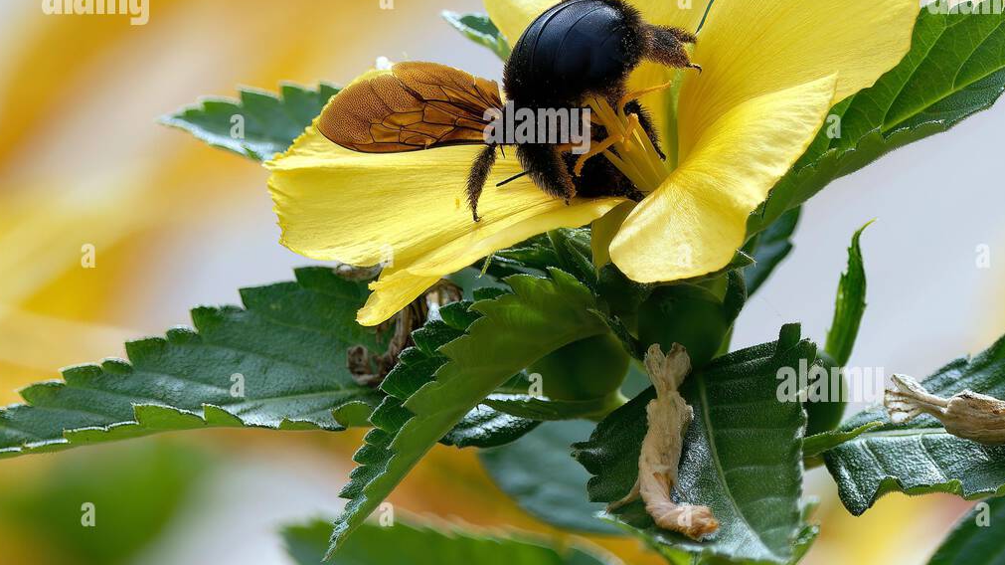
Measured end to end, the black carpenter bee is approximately 2.3cm.
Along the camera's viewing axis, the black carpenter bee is 14.3cm out.
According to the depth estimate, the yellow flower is 15.3cm from the camera.
